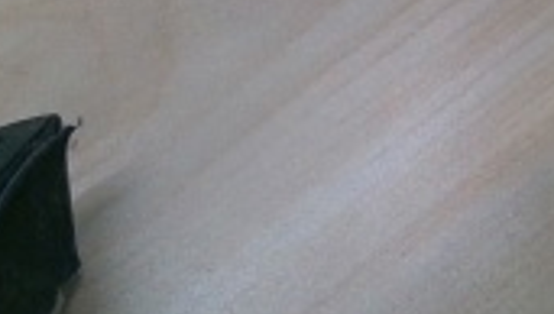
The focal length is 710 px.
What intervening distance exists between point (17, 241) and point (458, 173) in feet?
0.220

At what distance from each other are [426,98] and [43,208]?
6.5cm

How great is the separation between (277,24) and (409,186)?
0.121ft

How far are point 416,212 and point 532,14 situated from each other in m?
0.045

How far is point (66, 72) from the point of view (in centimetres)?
11.8

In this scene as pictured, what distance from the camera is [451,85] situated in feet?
0.386

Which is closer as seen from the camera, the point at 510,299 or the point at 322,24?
the point at 510,299

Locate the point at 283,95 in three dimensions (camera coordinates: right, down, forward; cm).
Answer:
(0.1, -1.0, 11.7)

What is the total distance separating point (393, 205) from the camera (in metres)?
0.109

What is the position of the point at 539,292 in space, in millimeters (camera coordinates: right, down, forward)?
(38, 20, 103)

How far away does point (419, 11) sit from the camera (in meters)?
0.124

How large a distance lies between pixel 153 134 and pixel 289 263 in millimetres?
30

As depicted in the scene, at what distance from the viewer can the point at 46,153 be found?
3.17 inches

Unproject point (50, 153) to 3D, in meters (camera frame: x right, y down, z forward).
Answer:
(-0.026, 0.000, 0.082)

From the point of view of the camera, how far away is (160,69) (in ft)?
0.389

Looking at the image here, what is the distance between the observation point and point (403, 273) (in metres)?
0.104

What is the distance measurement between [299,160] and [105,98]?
0.034 meters

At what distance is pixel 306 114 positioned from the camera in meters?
0.115

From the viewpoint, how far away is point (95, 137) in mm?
113
